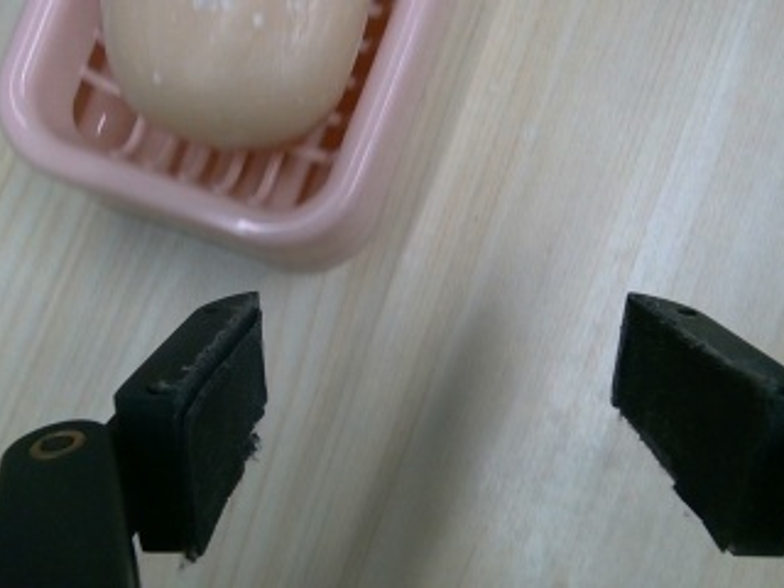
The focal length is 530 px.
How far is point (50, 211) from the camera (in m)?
0.14
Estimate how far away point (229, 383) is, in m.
0.08
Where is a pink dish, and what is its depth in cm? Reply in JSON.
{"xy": [251, 207], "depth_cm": 11.4}
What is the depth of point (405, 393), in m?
0.14
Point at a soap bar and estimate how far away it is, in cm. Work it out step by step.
Pixel: (231, 67)
Edge pixels: (113, 74), (349, 74)
Apparent size = 349 - 113 = 236 px
True size: about 4.9 cm
Depth = focal length * true size / apparent size = 530 * 4.9 / 236 = 11.0 cm
